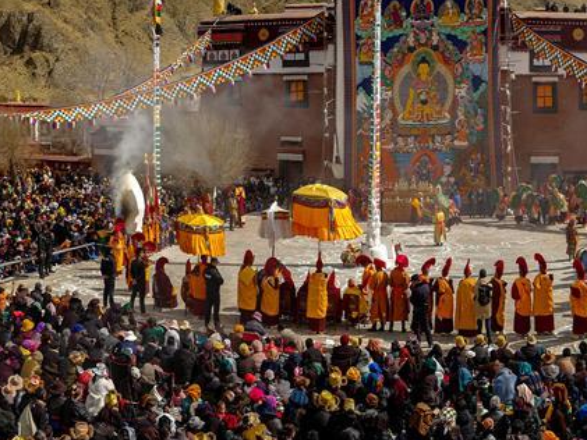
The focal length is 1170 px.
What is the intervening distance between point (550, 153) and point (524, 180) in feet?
5.15

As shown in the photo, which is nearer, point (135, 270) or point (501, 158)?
point (135, 270)

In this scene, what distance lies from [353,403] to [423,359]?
7.68 ft

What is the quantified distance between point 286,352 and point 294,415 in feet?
7.32

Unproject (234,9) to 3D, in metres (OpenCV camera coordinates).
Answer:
(-2.76, -9.95, 55.19)

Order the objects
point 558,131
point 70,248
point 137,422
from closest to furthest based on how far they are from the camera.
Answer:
1. point 137,422
2. point 70,248
3. point 558,131

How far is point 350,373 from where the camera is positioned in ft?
46.7

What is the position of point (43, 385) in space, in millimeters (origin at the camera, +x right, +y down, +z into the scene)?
(-3097, 2050, 14543)

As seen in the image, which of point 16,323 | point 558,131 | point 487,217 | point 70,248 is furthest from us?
point 558,131

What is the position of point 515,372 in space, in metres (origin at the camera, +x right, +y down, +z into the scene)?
(2.74, 1.89, 14.56)

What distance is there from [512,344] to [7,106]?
55.0 m

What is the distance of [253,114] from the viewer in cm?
5061

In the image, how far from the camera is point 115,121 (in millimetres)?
60761

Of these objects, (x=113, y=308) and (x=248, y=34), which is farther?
(x=248, y=34)

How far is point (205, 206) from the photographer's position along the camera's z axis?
33500mm

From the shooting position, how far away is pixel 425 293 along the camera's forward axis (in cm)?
2002

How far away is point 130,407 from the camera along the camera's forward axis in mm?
14208

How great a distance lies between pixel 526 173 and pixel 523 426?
36350 mm

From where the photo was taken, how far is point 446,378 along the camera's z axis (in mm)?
14734

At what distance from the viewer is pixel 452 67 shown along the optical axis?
41.0 m

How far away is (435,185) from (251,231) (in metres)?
6.98

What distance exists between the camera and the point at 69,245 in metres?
29.7

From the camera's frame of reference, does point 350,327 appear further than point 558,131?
No
